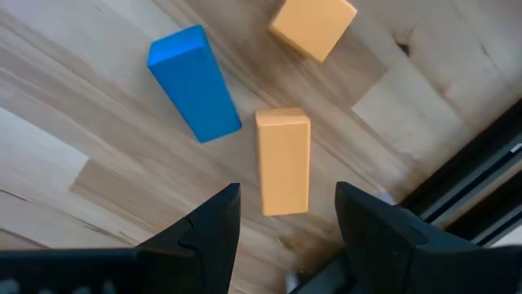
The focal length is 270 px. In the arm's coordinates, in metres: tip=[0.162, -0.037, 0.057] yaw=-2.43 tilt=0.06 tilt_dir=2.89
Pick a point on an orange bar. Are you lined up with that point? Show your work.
Orange bar: at (282, 160)
Spot straight below the gripper: (281, 151)
Offset right in the picture ≈ 0.001 m
Offset up in the picture ≈ -0.006 m
Picture right, in the arm's axes = (cos(yaw), sin(yaw)) = (cos(-2.43), sin(-2.43)) = (-0.757, -0.653)
Picture up, in the arm's axes = (-sin(yaw), cos(yaw)) = (0.653, -0.757)
Move = offset right × picture right + offset up × picture up = 0.001 × (-0.757, -0.653) + (-0.006) × (0.653, -0.757) = (-0.005, 0.004) m
Target = tip + move = (0.162, -0.037) + (-0.005, 0.004) = (0.157, -0.033) m
Distance to move = √((-0.005)² + 0.004²) = 0.006 m
Lined up (within 0.02 m)? 0.006 < 0.02, so yes
